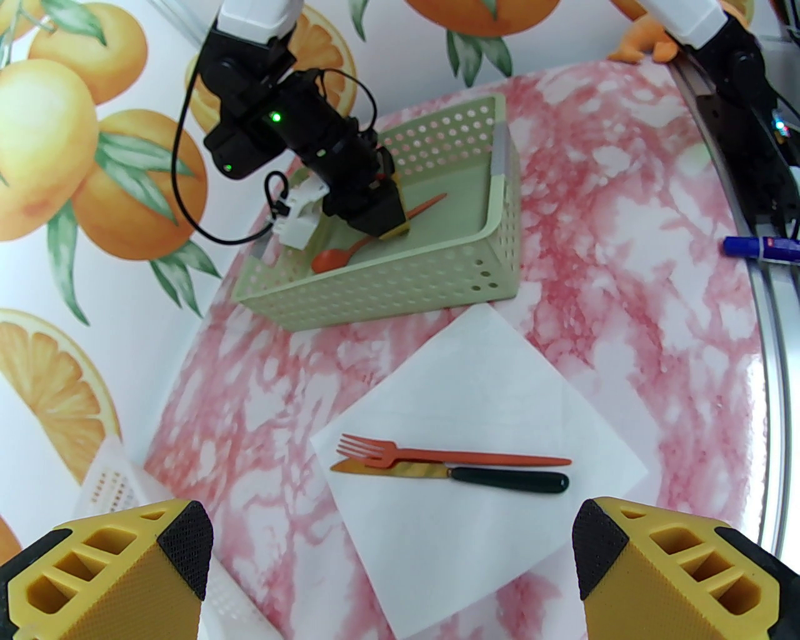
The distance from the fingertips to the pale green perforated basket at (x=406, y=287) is 0.26 metres.
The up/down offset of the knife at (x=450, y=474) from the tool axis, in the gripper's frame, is 0.14 metres down.
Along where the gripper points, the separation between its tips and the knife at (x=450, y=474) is 0.13 metres.
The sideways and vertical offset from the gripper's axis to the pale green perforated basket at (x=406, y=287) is 0.03 metres to the right and 0.05 metres down.
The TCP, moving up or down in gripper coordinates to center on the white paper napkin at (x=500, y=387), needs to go 0.10 metres down.
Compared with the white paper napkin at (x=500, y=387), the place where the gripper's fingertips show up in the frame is lower.
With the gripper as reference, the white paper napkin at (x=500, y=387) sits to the right.
